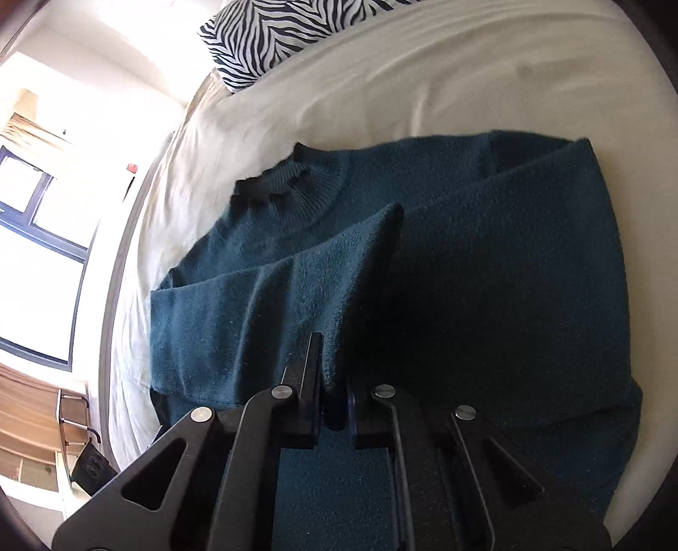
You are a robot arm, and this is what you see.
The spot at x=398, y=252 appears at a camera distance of 0.144 meters.
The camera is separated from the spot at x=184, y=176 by 0.448 meters.
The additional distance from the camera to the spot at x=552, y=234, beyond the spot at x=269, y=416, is 0.035 meters.
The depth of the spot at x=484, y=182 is 0.126 meters.
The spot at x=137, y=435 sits 0.299 meters from the camera.
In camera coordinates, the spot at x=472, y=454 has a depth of 0.046 meters.
